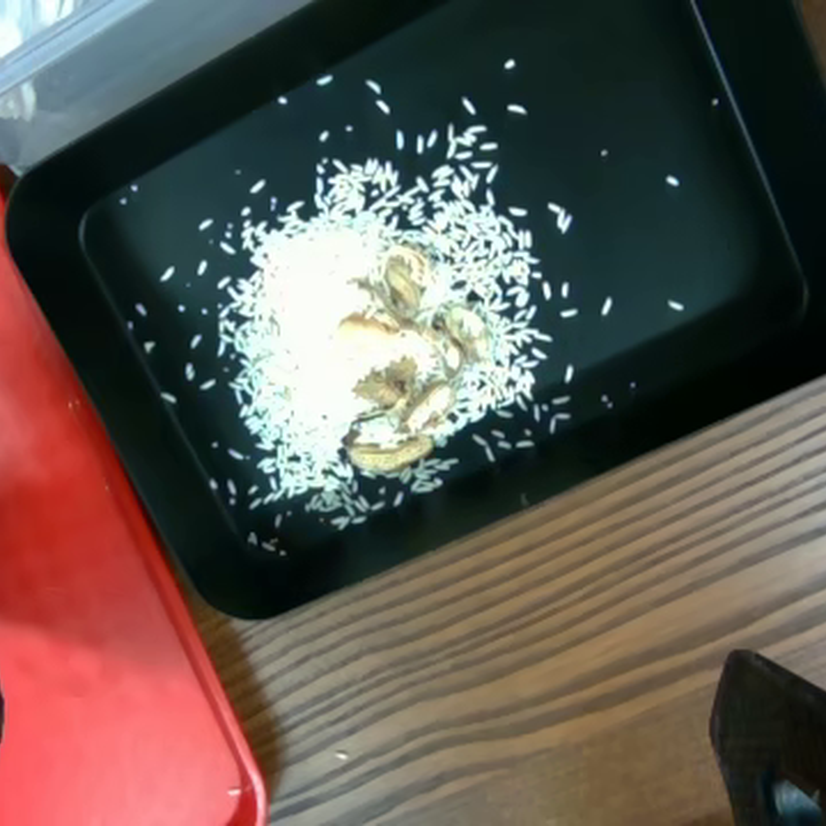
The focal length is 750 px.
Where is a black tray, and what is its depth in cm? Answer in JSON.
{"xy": [666, 81], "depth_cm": 26.9}
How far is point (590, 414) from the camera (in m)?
0.295
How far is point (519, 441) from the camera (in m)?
0.299
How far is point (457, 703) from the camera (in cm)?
32.6
